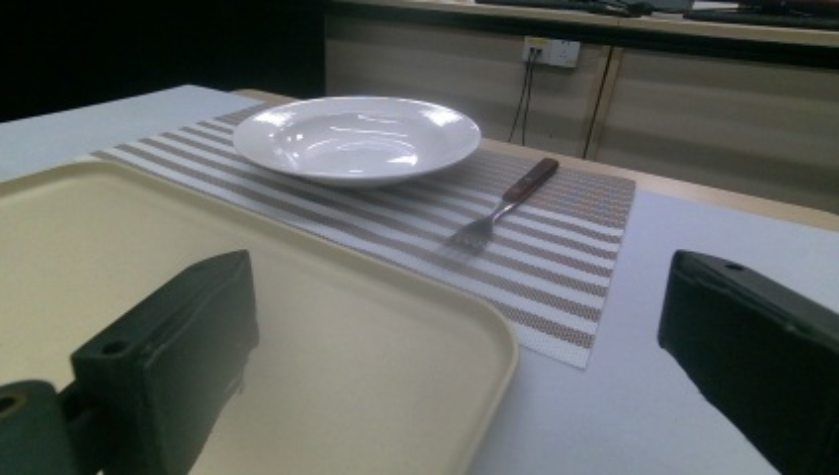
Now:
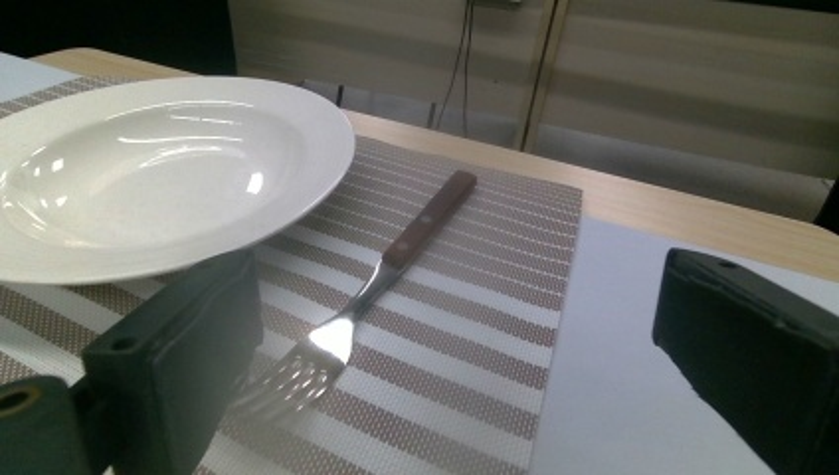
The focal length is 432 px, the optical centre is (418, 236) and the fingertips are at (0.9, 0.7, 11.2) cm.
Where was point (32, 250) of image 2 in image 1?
[292, 171]
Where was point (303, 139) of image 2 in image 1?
[443, 133]
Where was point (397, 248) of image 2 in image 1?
[512, 191]
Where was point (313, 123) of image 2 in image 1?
[449, 125]
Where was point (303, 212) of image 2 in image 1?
[448, 164]
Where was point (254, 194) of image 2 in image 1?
[411, 163]
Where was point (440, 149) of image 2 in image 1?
[525, 155]
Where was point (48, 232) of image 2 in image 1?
[298, 167]
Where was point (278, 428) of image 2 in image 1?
[457, 261]
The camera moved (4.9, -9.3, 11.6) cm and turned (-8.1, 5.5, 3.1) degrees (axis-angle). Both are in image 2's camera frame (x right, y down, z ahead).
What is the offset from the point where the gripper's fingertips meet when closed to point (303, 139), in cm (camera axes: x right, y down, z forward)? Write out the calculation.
Match in image 1: (443, 133)
Lens distortion: small
Without the rotation = (443, 133) rotated by (8.1, -5.5, -3.1) degrees = (394, 66)
Disparity in x = 394 - 303 = 91 px
Pixels from centre = 394 - 418 = -24 px
Depth = (focal length × move right - pixels from centre × move ahead) / disparity = (432 × 4.9 - (-24) × 11.6) / 91 = (2116.8 - (-278.4)) / 91 = 2395.2 / 91 = 26.3 cm
Right of the camera = (x - centre x) × depth / focal length = (303 - 418) × 26.3 / 432 = -7.0 cm
Down from the camera = (y - centre y) × depth / focal length = (139 - 236) × 26.3 / 432 = -5.9 cm
From the fingertips = (right, down, depth) - fingertips = (-7.0, -5.9, 26.3) - (0.9, 0.7, 11.2) = (-7.9, -6.6, 15.1) cm
Between the fingers? no
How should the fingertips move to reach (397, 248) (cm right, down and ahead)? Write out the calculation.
Match in image 1: (512, 191)
Lens distortion: small
Without the rotation = (512, 191) rotated by (8.1, -5.5, -3.1) degrees = (467, 125)
Disparity in y = 125 - 248 = -123 px
Pixels from centre = 125 - 236 = -111 px
Depth = (focal length × move down - pixels from centre × move ahead) / disparity = (432 × (-9.3) - (-111) × 11.6) / (-123) = (-4017.6 - (-1287.6)) / (-123) = -2730 / (-123) = 22.2 cm
Right of the camera = (x - centre x) × depth / focal length = (397 - 418) × 22.2 / 432 = -1.1 cm
Down from the camera = (y - centre y) × depth / focal length = (248 - 236) × 22.2 / 432 = 0.6 cm
From the fingertips = (right, down, depth) - fingertips = (-1.1, 0.6, 22.2) - (0.9, 0.7, 11.2) = (-2.0, -0.1, 11.0) cm
Between the fingers? no
